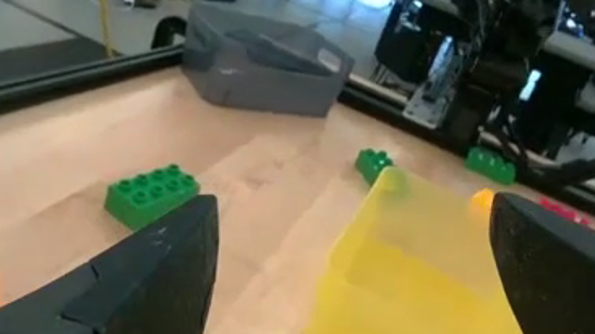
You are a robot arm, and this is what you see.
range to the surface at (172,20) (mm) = 716
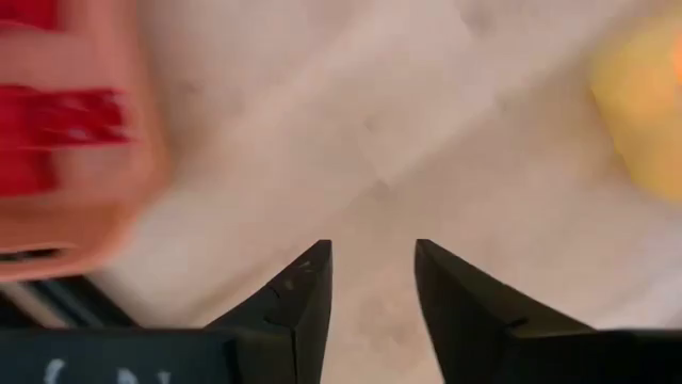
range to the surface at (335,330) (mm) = 266
